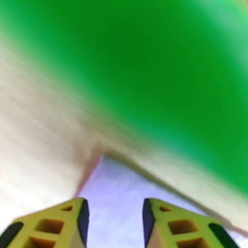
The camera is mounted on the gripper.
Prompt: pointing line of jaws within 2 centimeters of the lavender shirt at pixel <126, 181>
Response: Yes.

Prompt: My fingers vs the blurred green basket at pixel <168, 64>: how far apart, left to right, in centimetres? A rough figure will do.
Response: right: 3

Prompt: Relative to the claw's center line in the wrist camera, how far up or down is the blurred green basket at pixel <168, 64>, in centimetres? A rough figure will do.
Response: up: 6

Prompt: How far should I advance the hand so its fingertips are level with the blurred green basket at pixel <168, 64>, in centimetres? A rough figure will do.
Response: 5

